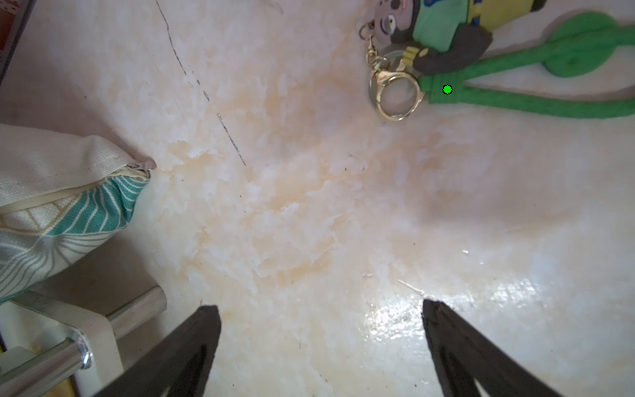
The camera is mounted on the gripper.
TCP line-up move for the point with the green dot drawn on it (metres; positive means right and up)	(0.061, 0.083)
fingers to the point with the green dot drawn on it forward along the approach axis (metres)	0.056
